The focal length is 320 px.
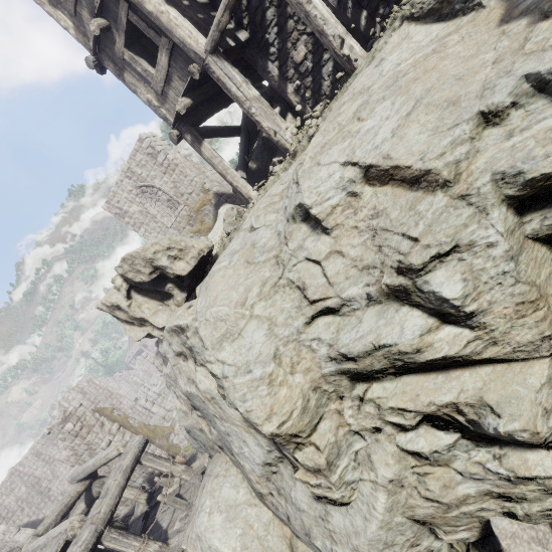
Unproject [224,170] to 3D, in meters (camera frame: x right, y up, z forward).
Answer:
(-1.59, 3.22, 10.00)

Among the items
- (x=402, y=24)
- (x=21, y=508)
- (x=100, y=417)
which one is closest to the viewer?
(x=402, y=24)

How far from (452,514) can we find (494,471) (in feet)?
2.99

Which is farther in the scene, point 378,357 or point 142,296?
point 142,296

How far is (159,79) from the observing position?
890 cm

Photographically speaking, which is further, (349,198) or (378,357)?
(349,198)

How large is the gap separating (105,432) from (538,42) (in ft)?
61.3

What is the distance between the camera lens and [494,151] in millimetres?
3469

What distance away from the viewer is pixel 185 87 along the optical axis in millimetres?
8685

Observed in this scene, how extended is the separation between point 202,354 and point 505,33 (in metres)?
6.66

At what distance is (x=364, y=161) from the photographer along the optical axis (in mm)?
4366

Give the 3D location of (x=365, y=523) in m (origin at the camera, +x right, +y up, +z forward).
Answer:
(1.33, -3.69, 4.67)

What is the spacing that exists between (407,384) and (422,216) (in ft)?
7.27

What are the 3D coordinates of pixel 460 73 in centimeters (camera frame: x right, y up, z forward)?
(216, 237, 394)

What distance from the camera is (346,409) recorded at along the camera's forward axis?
188 inches

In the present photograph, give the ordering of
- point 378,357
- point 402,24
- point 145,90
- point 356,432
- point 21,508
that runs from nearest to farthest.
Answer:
1. point 378,357
2. point 356,432
3. point 402,24
4. point 145,90
5. point 21,508

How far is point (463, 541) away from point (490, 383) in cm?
259

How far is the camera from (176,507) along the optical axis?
9.50 m

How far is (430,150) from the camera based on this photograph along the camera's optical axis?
3738 millimetres

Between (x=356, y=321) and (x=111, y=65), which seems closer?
(x=356, y=321)

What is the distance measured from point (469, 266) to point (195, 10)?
365 inches

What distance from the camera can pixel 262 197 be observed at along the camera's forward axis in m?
7.12

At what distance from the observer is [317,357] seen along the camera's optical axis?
4.77 meters
